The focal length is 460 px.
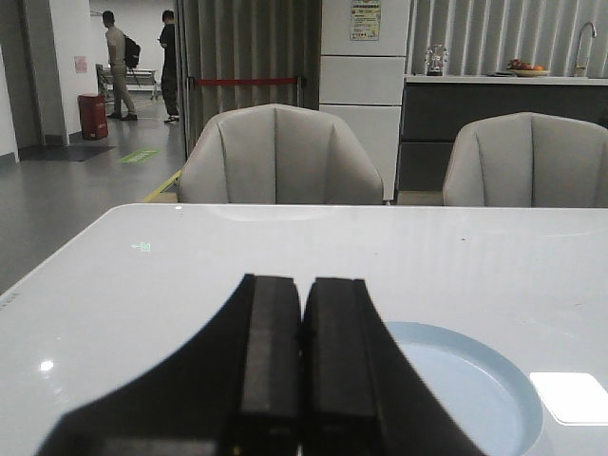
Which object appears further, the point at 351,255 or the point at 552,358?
the point at 351,255

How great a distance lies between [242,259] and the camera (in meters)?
0.66

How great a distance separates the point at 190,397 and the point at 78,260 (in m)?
0.66

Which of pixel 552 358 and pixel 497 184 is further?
pixel 497 184

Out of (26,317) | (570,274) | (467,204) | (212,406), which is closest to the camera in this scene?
(212,406)

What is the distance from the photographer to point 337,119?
1217mm

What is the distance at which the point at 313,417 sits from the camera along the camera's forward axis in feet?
0.24

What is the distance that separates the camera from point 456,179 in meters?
1.03

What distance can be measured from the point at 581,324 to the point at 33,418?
1.746 ft

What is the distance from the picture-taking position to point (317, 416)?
0.07 metres

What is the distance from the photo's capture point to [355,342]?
8.9 centimetres

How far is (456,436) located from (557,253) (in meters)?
0.73

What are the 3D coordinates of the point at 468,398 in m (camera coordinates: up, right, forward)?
(-0.161, 0.138, 0.395)

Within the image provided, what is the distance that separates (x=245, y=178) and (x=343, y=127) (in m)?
0.28

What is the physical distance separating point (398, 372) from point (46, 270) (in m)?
0.65

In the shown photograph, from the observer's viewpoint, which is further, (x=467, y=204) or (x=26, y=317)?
(x=467, y=204)

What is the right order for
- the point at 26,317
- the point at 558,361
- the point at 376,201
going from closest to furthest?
the point at 558,361, the point at 26,317, the point at 376,201

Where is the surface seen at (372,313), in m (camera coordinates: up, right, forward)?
(-0.023, 0.015, 0.101)

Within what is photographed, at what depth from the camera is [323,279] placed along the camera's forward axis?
0.377 feet

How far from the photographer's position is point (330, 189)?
3.819ft

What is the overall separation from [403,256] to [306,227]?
0.19m

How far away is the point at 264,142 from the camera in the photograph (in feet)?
3.90

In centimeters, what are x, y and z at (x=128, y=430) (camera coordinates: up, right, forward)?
(-2.9, -2.3, 6.1)
